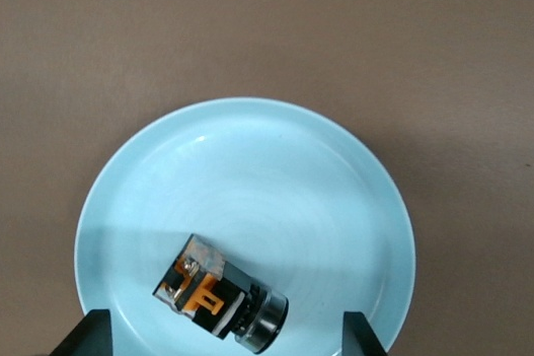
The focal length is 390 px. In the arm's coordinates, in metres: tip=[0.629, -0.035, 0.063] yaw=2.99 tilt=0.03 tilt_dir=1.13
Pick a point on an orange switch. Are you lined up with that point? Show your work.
Orange switch: pixel (219, 293)
Where the gripper would land: (231, 298)
Offset right in the picture ~ -0.006 m
Offset up in the picture ~ 0.002 m
Picture right, in the arm's axes = (cos(yaw), sin(yaw)) = (cos(2.99), sin(2.99)) = (-0.989, 0.151)
Picture up, in the arm's axes = (-sin(yaw), cos(yaw)) = (-0.151, -0.989)
Move = offset right * picture right + offset up * picture up = -0.006 * (-0.989, 0.151) + 0.002 * (-0.151, -0.989) = (0.006, -0.003) m
New position = tip + move = (0.629, -0.035) + (0.006, -0.003) = (0.635, -0.038) m
Distance to move = sqrt(0.006**2 + (-0.003)**2) = 0.007 m
Lined up (within 0.02 m)? 0.007 < 0.02, so yes
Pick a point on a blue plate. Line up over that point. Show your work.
Blue plate: pixel (243, 190)
Where the gripper would land: (231, 298)
Offset right in the picture ~ 0.006 m
Offset up in the picture ~ 0.052 m
Picture right, in the arm's axes = (cos(yaw), sin(yaw)) = (cos(2.99), sin(2.99)) = (-0.989, 0.151)
Picture up, in the arm's axes = (-sin(yaw), cos(yaw)) = (-0.151, -0.989)
Move = offset right * picture right + offset up * picture up = 0.006 * (-0.989, 0.151) + 0.052 * (-0.151, -0.989) = (-0.014, -0.051) m
New position = tip + move = (0.629, -0.035) + (-0.014, -0.051) = (0.615, -0.086) m
Distance to move = sqrt((-0.014)**2 + (-0.051)**2) = 0.053 m
Lined up already (within 0.02 m)? 0.053 >= 0.02, so no
